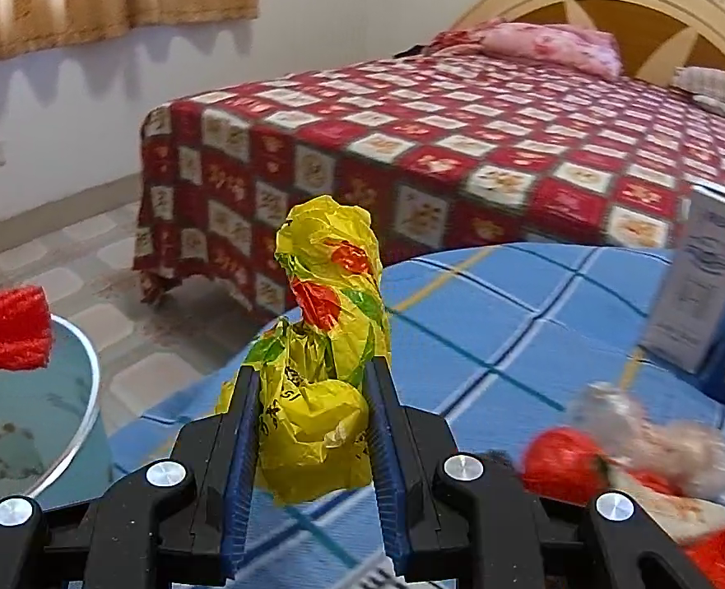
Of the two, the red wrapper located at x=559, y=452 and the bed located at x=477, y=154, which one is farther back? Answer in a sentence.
Depth comparison of the red wrapper located at x=559, y=452 and the bed located at x=477, y=154: the farther is the bed.
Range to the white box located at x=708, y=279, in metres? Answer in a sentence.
The z-distance from the camera to the white box located at x=708, y=279 is 0.293 metres.
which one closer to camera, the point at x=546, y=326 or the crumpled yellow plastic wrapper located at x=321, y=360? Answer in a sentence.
Of the point at x=546, y=326 and the crumpled yellow plastic wrapper located at x=321, y=360, the camera is closer to the crumpled yellow plastic wrapper located at x=321, y=360.
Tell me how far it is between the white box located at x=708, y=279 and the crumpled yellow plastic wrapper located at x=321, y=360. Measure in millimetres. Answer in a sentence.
The actual distance between the white box located at x=708, y=279 and the crumpled yellow plastic wrapper located at x=321, y=360 is close to 302 millimetres.
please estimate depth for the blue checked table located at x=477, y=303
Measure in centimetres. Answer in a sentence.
The camera is separated from the blue checked table located at x=477, y=303 by 36.7 centimetres.
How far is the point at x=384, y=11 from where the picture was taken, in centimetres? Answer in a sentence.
The distance between the lens and the point at x=384, y=11 is 260.7 centimetres.
